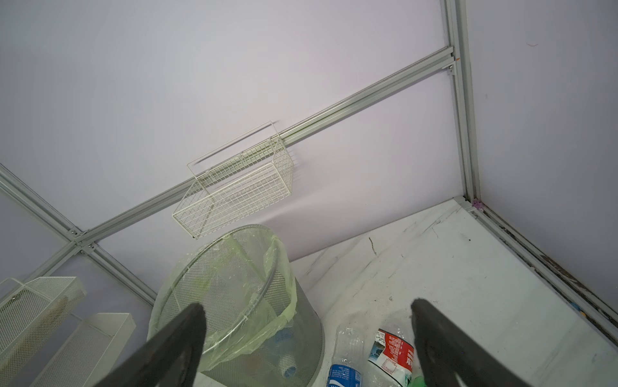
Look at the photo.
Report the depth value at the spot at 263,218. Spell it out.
seventy-one centimetres
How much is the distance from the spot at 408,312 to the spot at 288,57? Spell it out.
sixty centimetres
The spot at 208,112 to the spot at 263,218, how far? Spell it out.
thirty-four centimetres
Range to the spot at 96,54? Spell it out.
forty-seven centimetres
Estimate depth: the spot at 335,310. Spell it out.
fifty-seven centimetres
